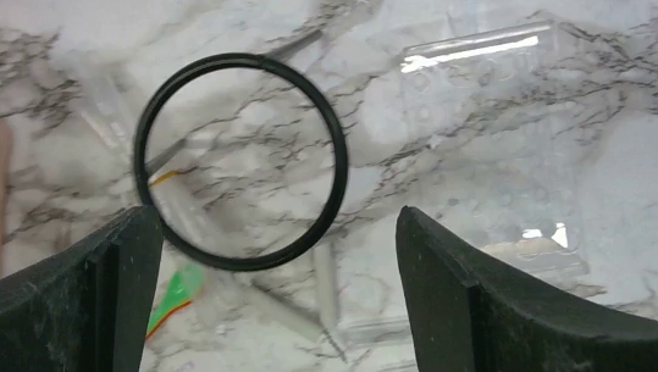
**Question:** distance camera the surface at (560, 209)
**Answer:** around 31.4 centimeters

**Question:** Quick one: depth of the surface at (253, 238)?
**Answer:** around 32.8 centimeters

**Question:** depth of the surface at (134, 246)
**Answer:** around 12.5 centimeters

**Question:** Roughly how far is the surface at (560, 56) from the surface at (569, 64) in the actual scene?
**Answer:** around 0.6 centimeters

**Question:** Find the depth of the surface at (237, 328).
**Answer:** around 33.8 centimeters

